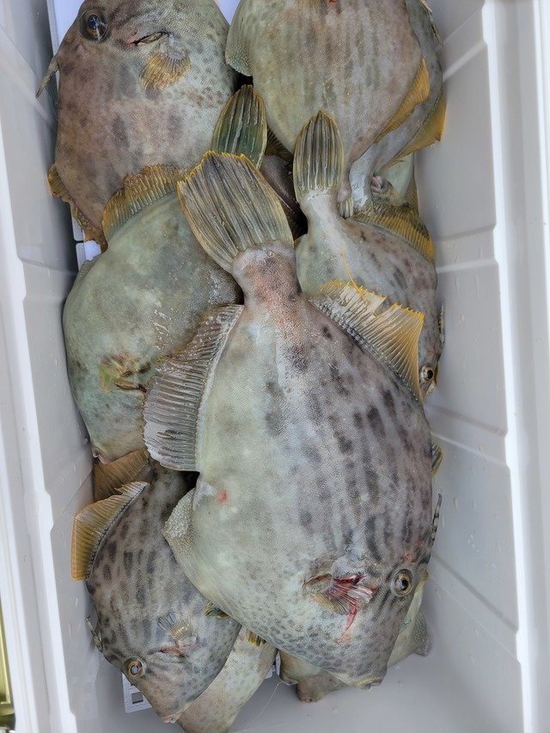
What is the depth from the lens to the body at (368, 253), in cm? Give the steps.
Edge pixels: (319, 113), (425, 396)
Physical size parallel to the image plane ~ 24.4 cm
Size in the image = sqrt((425 - 319)**2 + (396 - 113)**2) = 302 px
Focal length ~ 550 px
Distance from the camera = focal length * physical size / size in the image = 550 * 24.4 / 302 = 44.4 cm
